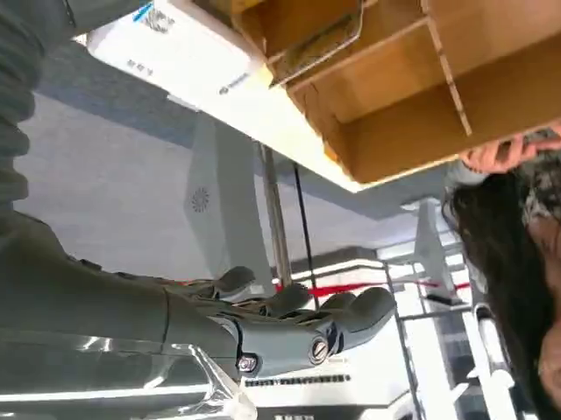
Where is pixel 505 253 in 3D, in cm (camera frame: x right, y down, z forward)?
(44.5, 8.6, 74.5)

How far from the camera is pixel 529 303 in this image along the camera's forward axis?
0.698 metres

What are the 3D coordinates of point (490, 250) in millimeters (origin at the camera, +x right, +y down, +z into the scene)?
(425, 82, 763)

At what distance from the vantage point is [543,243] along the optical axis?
2.334ft

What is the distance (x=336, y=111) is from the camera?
327 millimetres

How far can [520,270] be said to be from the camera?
72.4cm

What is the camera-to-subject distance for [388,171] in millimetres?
312

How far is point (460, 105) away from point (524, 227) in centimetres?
61.1

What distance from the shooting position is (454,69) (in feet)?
0.955

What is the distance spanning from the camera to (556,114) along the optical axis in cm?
25.6

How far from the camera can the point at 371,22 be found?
233 mm

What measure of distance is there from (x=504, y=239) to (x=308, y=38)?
2.310 ft

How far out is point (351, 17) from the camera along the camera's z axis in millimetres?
210

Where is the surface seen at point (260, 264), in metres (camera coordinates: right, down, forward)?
(-0.069, 0.191, 1.326)
